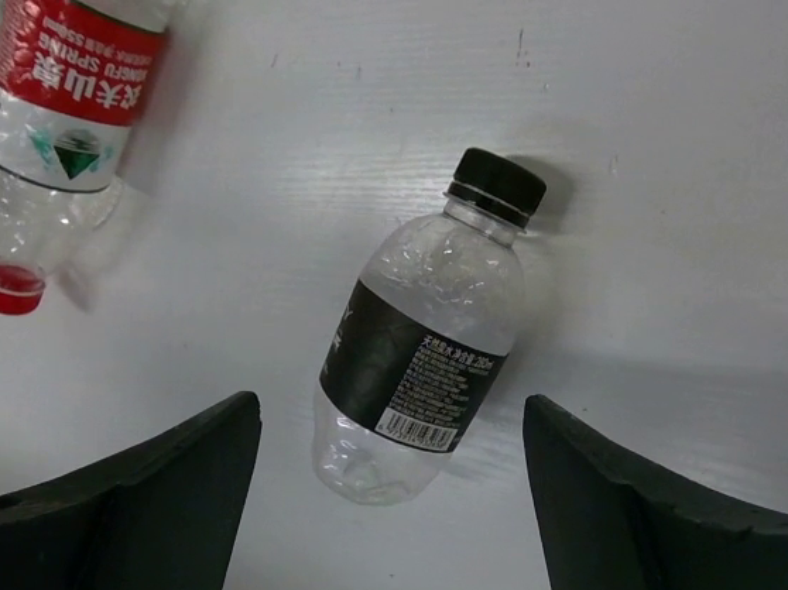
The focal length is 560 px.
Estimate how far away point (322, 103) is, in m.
0.250
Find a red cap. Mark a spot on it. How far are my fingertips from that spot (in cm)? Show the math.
Where the fingertips would meet: pixel (388, 406), depth: about 14.9 cm
Red cap: pixel (10, 288), depth: about 31.9 cm
Forward = object depth - fingertip depth = 31.9 - 14.9 = 17.0 cm
Right of the fingertips: about -22.7 cm
Down from the fingertips: about -4.6 cm
Straight-line distance = sqrt(forward^2 + right^2 + down^2) = sqrt(17.0^2 + (-22.7)^2 + (-4.6)^2) = 28.7 cm
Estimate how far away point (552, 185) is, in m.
0.211
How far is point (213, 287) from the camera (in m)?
0.301
